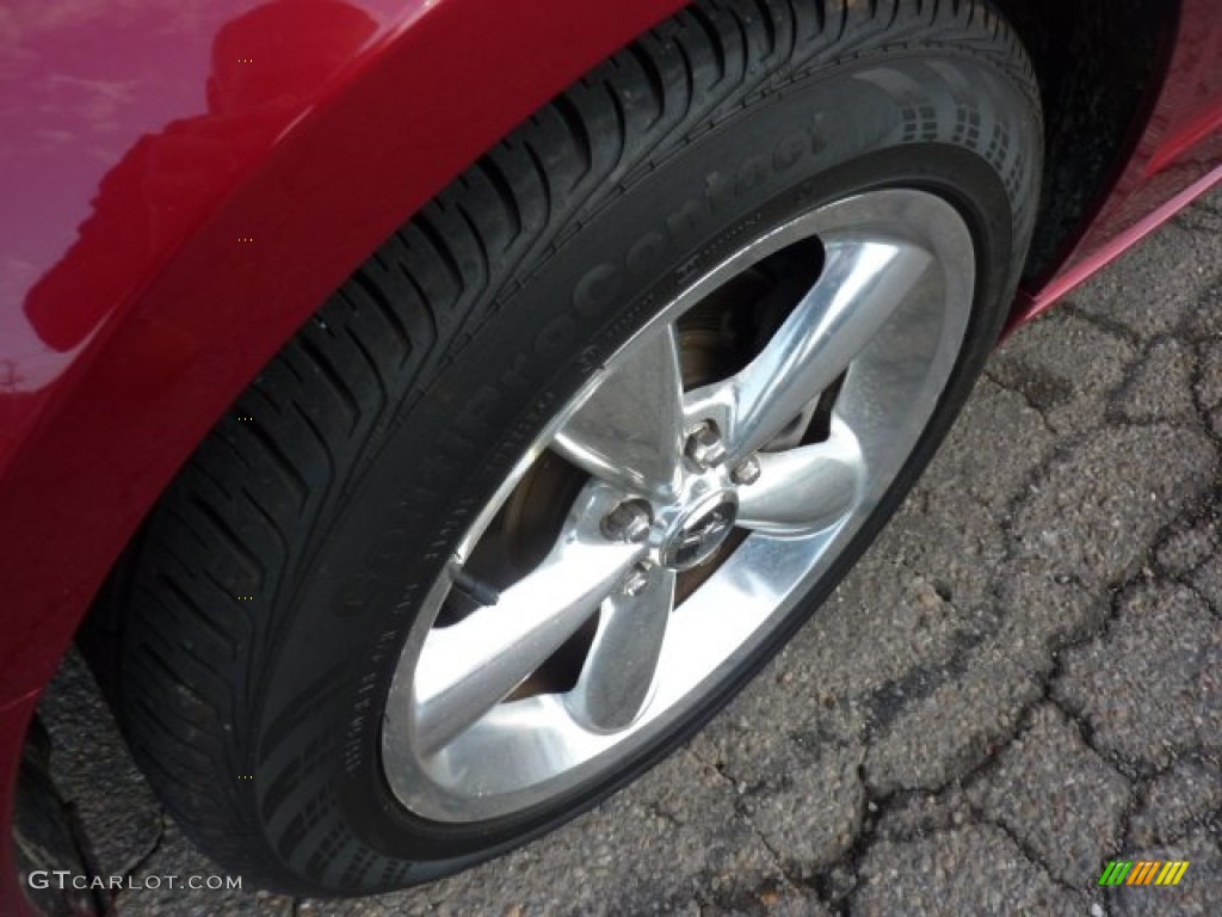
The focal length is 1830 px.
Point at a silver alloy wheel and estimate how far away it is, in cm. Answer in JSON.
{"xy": [685, 516], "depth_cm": 111.0}
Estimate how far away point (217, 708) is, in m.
0.915
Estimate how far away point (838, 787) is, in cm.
127.1
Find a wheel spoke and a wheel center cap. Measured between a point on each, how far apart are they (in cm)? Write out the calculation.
Wheel spoke: at (517, 628), depth ≈ 106.8 cm
Wheel center cap: at (699, 529), depth ≈ 113.1 cm
Difference across the image ≈ 12.3 cm
Depth difference = 113.1 - 106.8 = 6.3 cm
Distance = √(difference across the image² + depth difference²) = √(12.3² + 6.3²) = 13.8 cm
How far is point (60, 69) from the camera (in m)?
0.735
